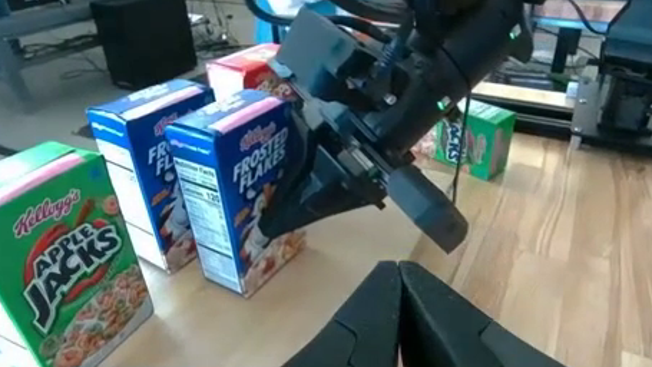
1. When you look at this picture and think about how far things are from the camera, which would you say is nearer, point (222, 43) or point (182, 101)?
Looking at point (222, 43) and point (182, 101), the camera sits closer to point (182, 101).
2. is point (487, 141) closer than 37 in to the camera
Yes
3. Determine whether point (505, 162) is located at a distance greater than 40 in from the camera.
No
